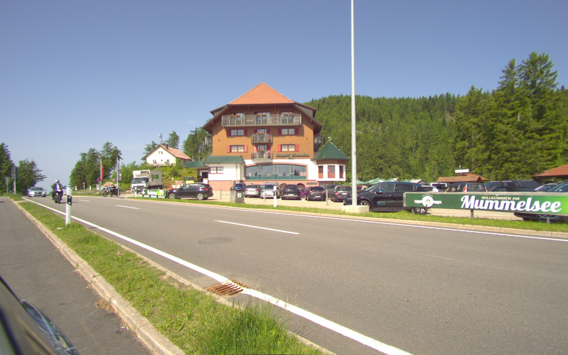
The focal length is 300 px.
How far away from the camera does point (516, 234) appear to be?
24.4 ft

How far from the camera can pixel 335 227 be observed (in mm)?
9218

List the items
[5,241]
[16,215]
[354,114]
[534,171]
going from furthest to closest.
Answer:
[534,171], [16,215], [354,114], [5,241]

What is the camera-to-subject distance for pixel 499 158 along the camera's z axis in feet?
150

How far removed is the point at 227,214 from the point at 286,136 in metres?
40.1

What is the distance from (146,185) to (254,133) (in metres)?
19.9

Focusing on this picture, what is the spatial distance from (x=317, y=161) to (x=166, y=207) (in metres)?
34.6

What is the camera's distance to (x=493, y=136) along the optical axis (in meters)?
47.4

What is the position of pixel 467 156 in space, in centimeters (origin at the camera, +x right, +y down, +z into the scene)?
(3154, -324, 4955)

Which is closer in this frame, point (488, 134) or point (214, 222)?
point (214, 222)

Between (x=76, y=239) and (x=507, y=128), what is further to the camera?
(x=507, y=128)

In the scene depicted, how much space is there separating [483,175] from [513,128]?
29.4ft

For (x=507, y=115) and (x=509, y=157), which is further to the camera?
(x=507, y=115)

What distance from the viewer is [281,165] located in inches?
2073

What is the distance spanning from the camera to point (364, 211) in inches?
457

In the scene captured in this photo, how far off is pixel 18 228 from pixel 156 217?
4.43 m

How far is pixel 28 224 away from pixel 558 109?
59.7 meters

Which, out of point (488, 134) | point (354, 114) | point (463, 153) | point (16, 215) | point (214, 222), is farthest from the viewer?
point (463, 153)

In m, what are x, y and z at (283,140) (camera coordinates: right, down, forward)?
(0.67, -6.28, 52.67)

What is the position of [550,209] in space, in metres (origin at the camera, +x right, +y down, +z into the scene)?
(7.14, 0.84, 7.77)

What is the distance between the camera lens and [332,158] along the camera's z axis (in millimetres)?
50248

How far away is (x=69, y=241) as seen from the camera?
266 inches

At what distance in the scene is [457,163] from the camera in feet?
182
